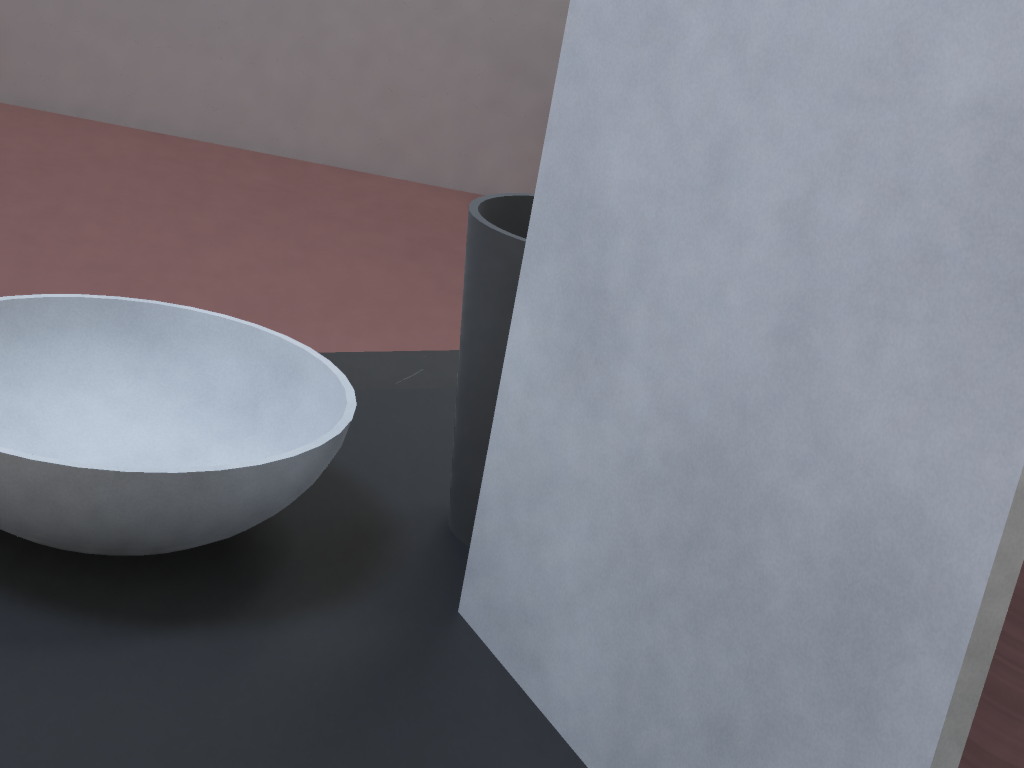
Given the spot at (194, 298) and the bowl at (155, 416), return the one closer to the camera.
The bowl at (155, 416)
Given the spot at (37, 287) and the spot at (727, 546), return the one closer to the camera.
The spot at (727, 546)
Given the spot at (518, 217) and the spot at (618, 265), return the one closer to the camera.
The spot at (618, 265)
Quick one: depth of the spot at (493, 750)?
417 mm
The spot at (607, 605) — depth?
407 mm
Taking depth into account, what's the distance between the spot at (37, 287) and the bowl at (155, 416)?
2266 mm
